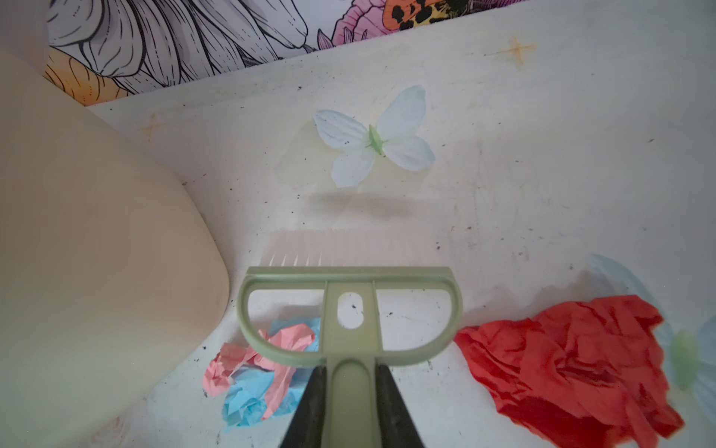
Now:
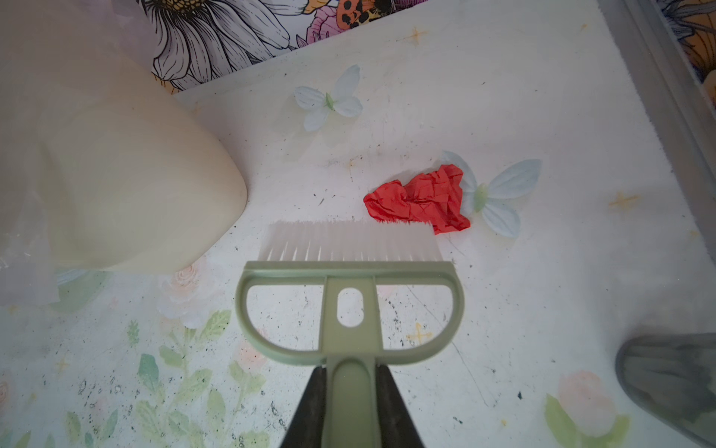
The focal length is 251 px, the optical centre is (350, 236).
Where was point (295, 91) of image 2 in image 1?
[317, 117]
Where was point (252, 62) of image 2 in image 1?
[245, 63]
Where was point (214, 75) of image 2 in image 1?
[184, 77]
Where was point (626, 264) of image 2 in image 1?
out of view
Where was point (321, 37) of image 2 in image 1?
[355, 38]
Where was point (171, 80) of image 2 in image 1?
[115, 77]
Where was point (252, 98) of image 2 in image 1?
[244, 119]
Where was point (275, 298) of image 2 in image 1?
out of view
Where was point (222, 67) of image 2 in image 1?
[197, 65]
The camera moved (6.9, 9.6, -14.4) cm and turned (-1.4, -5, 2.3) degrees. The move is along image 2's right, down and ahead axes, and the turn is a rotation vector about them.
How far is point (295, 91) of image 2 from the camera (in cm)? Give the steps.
In image 1: (317, 117)
Lens distortion: small, but non-square pixels can throw off triangulation
Depth ≈ 38.4 cm
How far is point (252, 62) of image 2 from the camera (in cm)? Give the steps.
In image 1: (245, 63)
Lens distortion: small, but non-square pixels can throw off triangulation
Depth ≈ 44.0 cm
